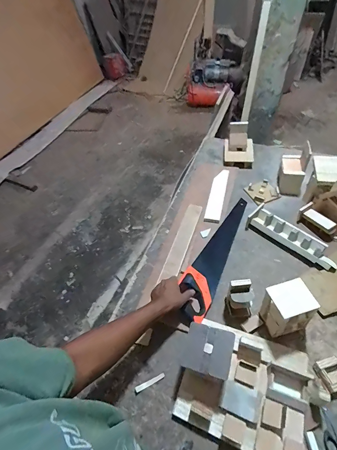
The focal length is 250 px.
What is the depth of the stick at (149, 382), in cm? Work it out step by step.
Endpoints: (134, 391), (164, 374)
Actual size: about 8.6 cm
Apparent size = sqrt((164 - 134)^2 + (391 - 374)^2) = 34 px
Depth = focal length * actual size / apparent size = 250 * 8.6 / 34 = 63.2 cm
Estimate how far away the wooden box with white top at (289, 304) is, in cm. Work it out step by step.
Endpoints: (260, 317), (315, 299)
Actual size: about 15.1 cm
Apparent size = sqrt((315 - 260)^2 + (317 - 299)^2) = 58 px
Depth = focal length * actual size / apparent size = 250 * 15.1 / 58 = 65.1 cm
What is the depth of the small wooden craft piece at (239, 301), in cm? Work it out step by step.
Endpoints: (240, 279), (239, 318)
Actual size: about 10.6 cm
Apparent size = sqrt((240 - 239)^2 + (318 - 279)^2) = 39 px
Depth = focal length * actual size / apparent size = 250 * 10.6 / 39 = 67.9 cm
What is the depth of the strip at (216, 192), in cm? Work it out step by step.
Endpoints: (224, 169), (211, 222)
Actual size: about 21.5 cm
Apparent size = sqrt((224 - 211)^2 + (222 - 169)^2) = 55 px
Depth = focal length * actual size / apparent size = 250 * 21.5 / 55 = 97.7 cm
